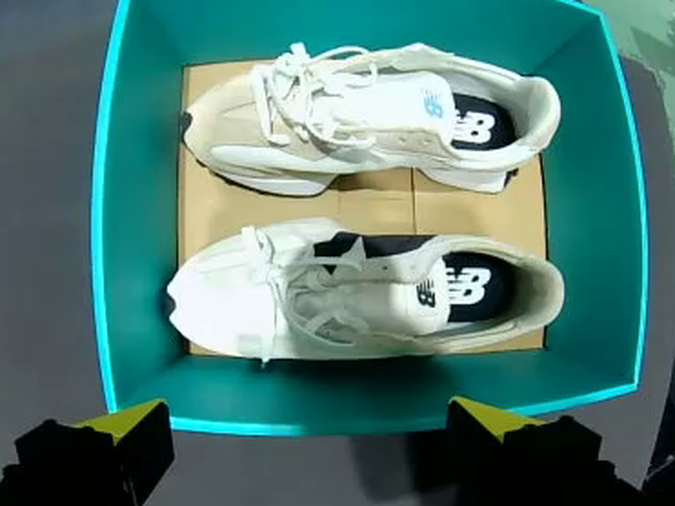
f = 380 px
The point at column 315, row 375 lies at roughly twenty-seven centimetres from the camera.
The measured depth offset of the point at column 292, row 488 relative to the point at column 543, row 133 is ten centimetres.
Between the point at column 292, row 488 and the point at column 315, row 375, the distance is sixteen centimetres.
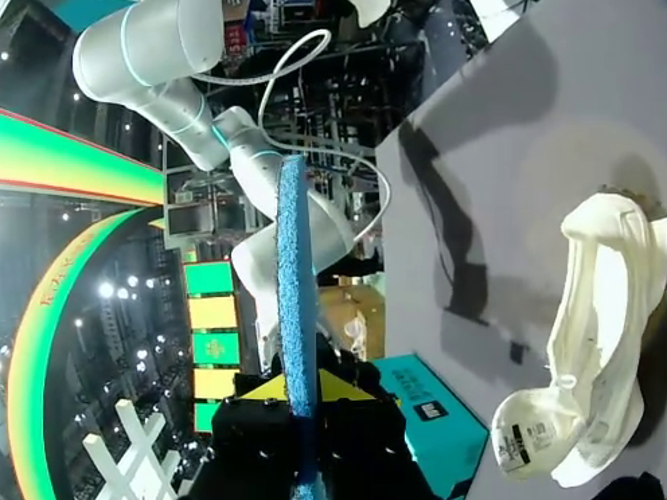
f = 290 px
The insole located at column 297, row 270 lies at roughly eight centimetres from the camera.
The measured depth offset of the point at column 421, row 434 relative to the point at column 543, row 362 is twelve centimetres.
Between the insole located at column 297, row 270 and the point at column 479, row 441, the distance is fifty centimetres.
